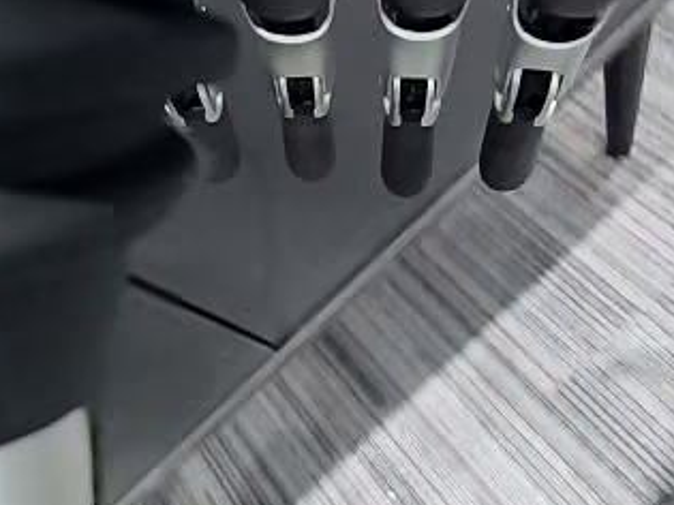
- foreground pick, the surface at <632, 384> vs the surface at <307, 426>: the surface at <632, 384>
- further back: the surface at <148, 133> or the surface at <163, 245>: the surface at <163, 245>
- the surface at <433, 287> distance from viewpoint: 667 millimeters
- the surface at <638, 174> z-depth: 636 millimeters
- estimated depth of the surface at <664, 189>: 621 millimeters
